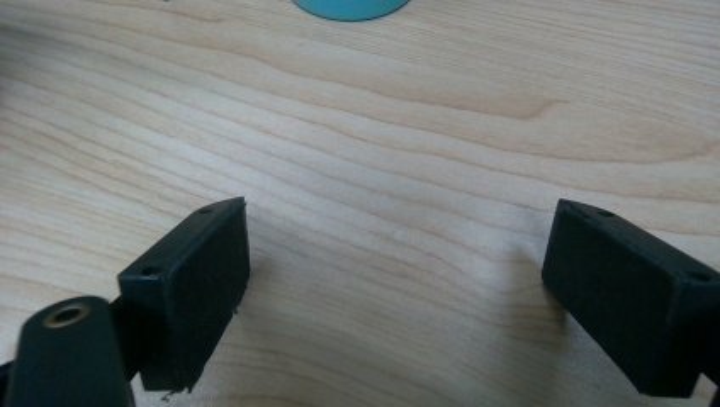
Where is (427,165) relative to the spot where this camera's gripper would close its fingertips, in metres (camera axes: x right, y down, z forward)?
(0.013, -0.019, 0.006)

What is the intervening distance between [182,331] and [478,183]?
0.294ft

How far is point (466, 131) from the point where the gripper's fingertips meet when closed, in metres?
0.043

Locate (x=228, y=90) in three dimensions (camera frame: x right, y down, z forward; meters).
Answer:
(-0.048, -0.041, 0.134)

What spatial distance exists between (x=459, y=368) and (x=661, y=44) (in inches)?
5.82

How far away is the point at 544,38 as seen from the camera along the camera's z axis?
0.145m

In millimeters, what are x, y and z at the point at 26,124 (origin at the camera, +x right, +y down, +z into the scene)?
(-116, -27, 128)

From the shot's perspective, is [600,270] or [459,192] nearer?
[600,270]

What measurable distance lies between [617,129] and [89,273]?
17.1cm

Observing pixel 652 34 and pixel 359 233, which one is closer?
pixel 359 233

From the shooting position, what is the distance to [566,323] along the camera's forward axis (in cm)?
9.6

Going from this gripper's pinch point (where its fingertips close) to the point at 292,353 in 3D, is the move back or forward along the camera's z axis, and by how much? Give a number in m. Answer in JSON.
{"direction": "back", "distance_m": 0.020}

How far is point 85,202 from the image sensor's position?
11.3 centimetres

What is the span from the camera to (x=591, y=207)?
82mm

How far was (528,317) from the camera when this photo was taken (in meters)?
0.096

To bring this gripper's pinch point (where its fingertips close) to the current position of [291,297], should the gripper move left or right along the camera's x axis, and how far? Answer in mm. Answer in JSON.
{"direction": "left", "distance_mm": 27}

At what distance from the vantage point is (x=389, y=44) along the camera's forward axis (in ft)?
0.471

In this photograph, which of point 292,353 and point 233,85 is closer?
point 292,353

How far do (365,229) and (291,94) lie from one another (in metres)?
0.059

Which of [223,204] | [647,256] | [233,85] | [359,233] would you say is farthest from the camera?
[233,85]

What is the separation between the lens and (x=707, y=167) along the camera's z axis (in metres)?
0.117

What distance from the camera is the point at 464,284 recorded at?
3.96 inches

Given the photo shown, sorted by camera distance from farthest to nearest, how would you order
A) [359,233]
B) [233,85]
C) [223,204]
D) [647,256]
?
[233,85], [359,233], [223,204], [647,256]

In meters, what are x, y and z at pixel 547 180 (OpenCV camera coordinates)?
(0.059, -0.007, 0.115)

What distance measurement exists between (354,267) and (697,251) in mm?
98

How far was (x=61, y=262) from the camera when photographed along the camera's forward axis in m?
0.104
